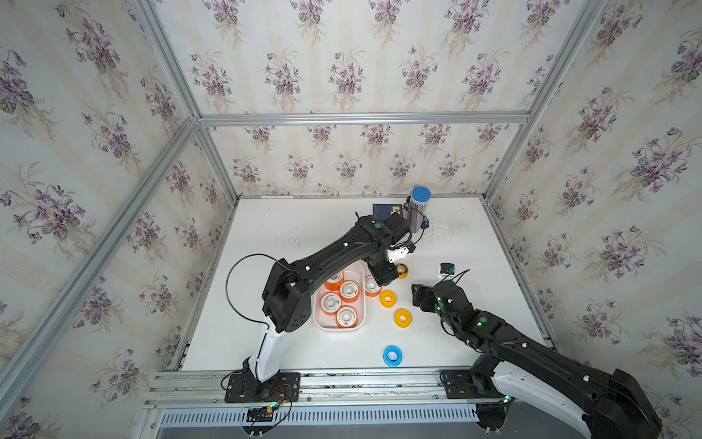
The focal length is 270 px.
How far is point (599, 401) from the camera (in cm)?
41.6
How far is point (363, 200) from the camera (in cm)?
125.1
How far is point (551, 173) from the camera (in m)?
0.936
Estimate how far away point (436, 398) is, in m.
0.733
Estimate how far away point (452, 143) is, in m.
1.085
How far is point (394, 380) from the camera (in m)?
0.765
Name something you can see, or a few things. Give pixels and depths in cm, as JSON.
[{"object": "blue sealing tape roll", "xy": [392, 356], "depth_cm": 80.3}, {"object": "aluminium base rail", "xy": [391, 397], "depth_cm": 73.9}]
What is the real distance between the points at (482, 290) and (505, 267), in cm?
16.4
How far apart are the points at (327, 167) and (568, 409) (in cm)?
101.9
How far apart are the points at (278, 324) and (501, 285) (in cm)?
80.9
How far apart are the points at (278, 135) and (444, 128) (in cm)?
64.9
